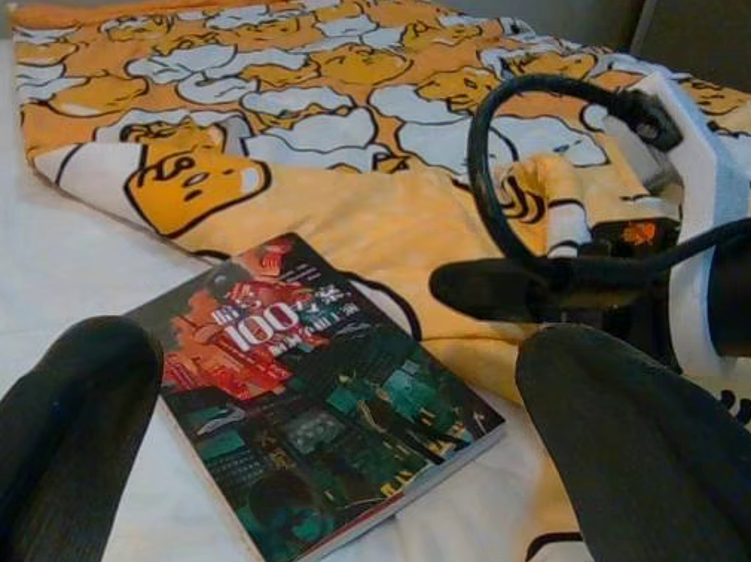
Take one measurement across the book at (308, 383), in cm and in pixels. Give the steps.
Actual size ≈ 13.5 cm
Edge pixels: (194, 455), (398, 327)
Size in the image = √((398 - 194)² + (455 - 327)²) = 241 px
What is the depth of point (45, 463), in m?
0.06
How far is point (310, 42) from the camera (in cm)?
89.6
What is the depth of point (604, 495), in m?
0.08
